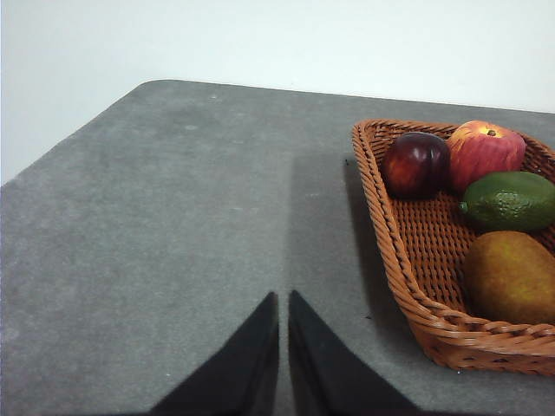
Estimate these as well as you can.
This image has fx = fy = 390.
Question: depth check: the golden fruit @ [511, 276] beyond point [88, 93]?
Answer: No.

Question: How far apart are point [88, 93] and the golden fruit @ [511, 276] in real space, point to point? Report lengths in centimetres.
Answer: 73.0 cm.

Question: Tell me how far into the scene point [501, 216] sits, measured from the camera. Report lengths in centimetres.
Answer: 32.2 cm.

Question: How far is point [464, 291] away from point [60, 27]? Report lengths in centimetres.
Answer: 72.4 cm.

Question: Give me the range from the camera to point [427, 239]. Report lengths in centimetres.
Answer: 33.7 cm.

Question: the depth at point [464, 291]? Report lengths in centimetres.
Answer: 28.9 cm.

